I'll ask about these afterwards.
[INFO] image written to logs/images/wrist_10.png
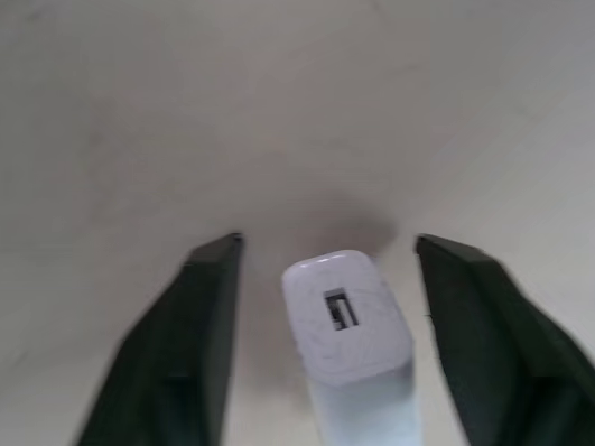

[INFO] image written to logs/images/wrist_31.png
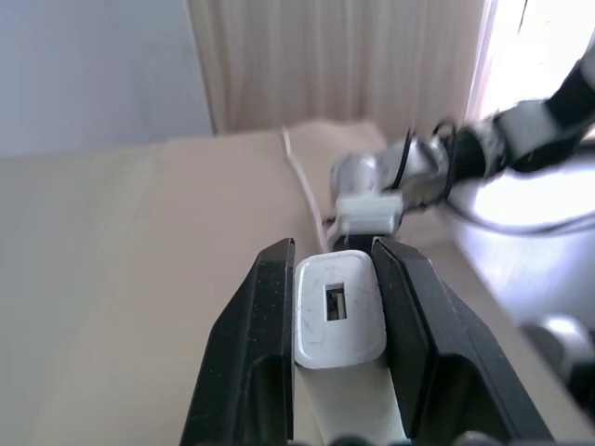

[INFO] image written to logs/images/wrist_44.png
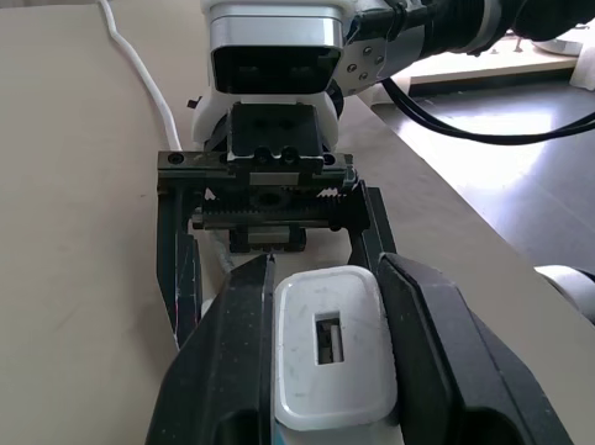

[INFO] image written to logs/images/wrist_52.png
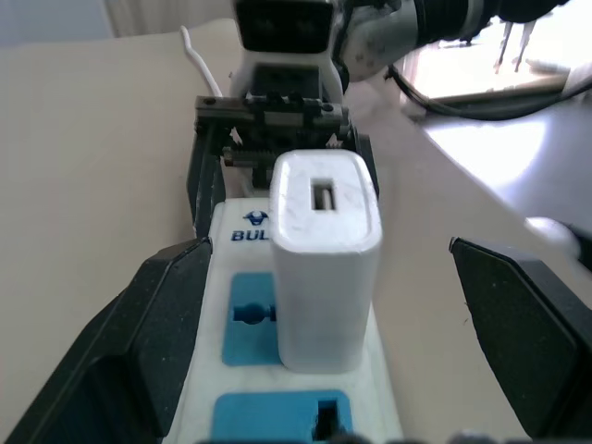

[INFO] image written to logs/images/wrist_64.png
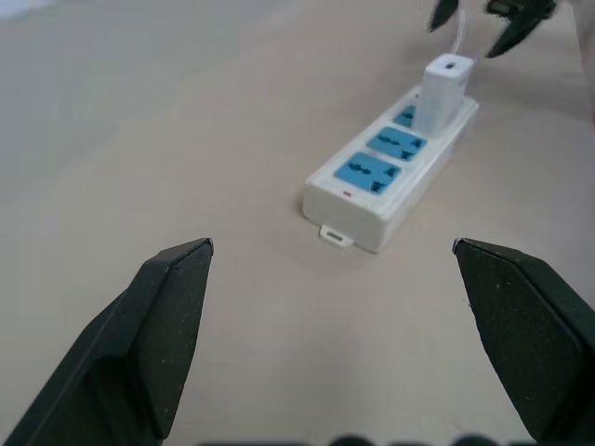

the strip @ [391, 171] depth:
25.3 cm
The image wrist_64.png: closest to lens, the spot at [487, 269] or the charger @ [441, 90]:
the spot at [487, 269]
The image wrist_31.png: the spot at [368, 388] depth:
7.9 cm
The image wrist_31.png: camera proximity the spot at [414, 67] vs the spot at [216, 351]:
the spot at [216, 351]
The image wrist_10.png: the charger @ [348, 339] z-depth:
8.7 cm
